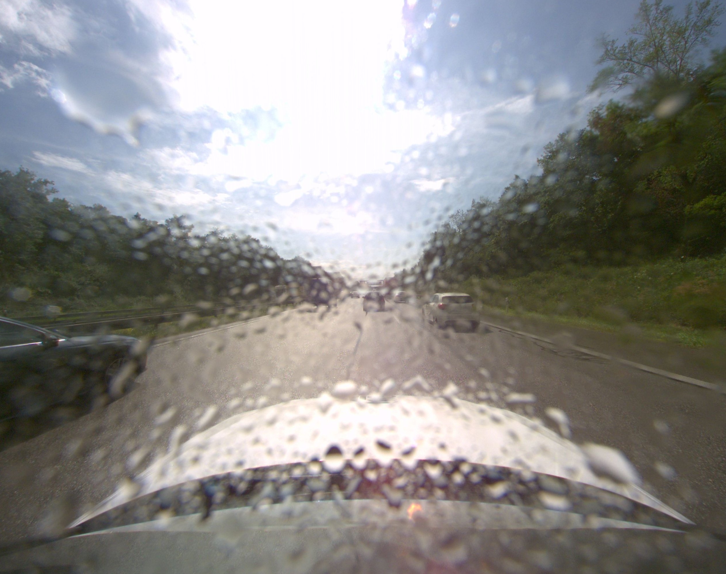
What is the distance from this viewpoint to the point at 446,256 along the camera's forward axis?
6078 cm

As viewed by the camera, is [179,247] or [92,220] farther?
[179,247]

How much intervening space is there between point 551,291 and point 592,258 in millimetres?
6232

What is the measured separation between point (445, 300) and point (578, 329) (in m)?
4.93

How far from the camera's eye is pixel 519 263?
3100cm

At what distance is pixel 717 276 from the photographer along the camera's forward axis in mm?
10282

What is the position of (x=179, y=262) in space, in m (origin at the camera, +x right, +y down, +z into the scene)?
(-39.90, -5.31, 62.24)

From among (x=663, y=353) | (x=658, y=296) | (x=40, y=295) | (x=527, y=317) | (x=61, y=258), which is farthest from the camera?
(x=61, y=258)

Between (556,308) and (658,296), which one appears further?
(556,308)

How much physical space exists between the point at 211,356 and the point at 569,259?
27485mm

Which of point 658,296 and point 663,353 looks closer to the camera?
point 663,353

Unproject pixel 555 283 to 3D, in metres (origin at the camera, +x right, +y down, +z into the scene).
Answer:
(13.81, -0.21, 19.79)

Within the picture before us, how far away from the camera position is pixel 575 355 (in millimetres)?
6321

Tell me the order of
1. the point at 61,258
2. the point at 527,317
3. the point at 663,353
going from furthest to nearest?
the point at 61,258 → the point at 527,317 → the point at 663,353

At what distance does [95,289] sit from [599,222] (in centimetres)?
5209

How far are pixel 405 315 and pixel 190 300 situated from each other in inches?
1765

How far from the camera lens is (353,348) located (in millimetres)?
7533

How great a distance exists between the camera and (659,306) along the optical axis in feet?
35.8

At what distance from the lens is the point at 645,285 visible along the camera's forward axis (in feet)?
42.4

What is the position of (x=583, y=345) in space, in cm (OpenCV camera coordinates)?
(595, 155, 740)

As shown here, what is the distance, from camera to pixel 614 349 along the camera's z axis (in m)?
6.71

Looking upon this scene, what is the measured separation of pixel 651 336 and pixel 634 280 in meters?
6.76

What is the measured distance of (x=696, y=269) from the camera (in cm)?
1155
